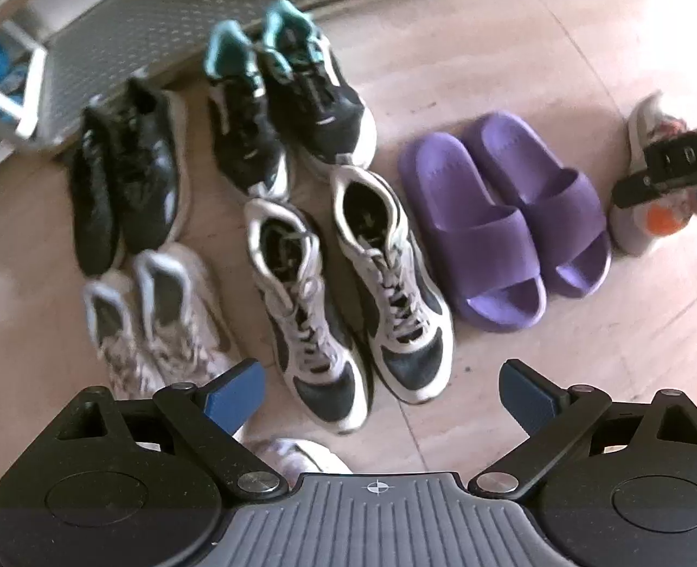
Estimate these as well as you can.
From where the picture was taken, the perforated metal platform near [119, 55] is about 19.8 in away.
From where the picture was taken, the grey sneakers near [399, 300] is about 15.5 in away.
From the lens, point [86, 242] is about 18.4 in away.
The Euclidean distance from the grey sneakers near [399, 300] to point [86, 242] measures 16.6 in.
Of point [614, 425] and point [189, 170], the more remote from the camera is point [189, 170].
As for point [121, 248] and point [355, 365], the farther away is point [121, 248].
